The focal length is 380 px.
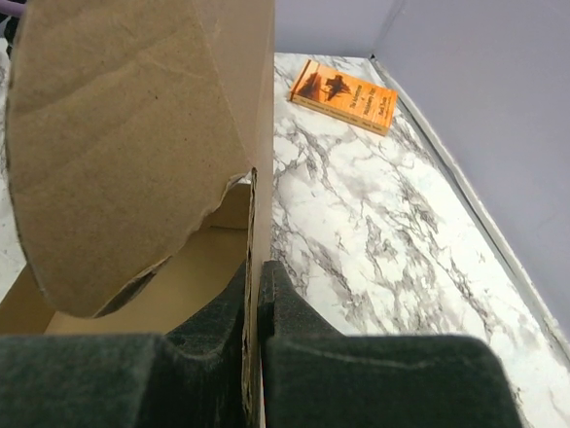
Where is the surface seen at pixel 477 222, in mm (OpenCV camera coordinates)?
(282, 12, 563)

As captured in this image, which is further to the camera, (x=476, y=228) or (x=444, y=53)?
(x=444, y=53)

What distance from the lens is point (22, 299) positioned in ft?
0.94

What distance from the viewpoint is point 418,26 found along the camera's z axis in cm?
70.7

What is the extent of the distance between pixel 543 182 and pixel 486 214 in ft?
0.30

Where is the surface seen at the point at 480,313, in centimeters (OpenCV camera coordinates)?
(23.5, 12.0, 46.0)

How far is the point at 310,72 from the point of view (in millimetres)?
675

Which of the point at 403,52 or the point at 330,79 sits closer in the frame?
the point at 330,79

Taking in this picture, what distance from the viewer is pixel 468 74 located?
0.60 metres

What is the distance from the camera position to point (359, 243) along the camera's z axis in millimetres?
486

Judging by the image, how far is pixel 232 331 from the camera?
80 mm

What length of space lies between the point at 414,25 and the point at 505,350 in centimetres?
57.8

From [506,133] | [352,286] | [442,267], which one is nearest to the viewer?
[352,286]

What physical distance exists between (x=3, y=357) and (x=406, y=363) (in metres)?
0.04

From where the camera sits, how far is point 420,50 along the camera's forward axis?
70.5 cm

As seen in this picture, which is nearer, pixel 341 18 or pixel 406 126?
pixel 406 126

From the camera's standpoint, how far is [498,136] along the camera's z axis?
56.1 cm

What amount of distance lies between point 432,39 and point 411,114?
0.13 m

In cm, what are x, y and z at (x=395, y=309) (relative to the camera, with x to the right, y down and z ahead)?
(12.6, 11.0, 43.9)

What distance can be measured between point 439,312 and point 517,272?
15.7 cm

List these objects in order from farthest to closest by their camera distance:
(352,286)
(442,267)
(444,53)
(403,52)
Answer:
(403,52) → (444,53) → (442,267) → (352,286)

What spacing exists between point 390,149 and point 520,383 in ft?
1.20

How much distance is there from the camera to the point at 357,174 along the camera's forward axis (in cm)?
56.6
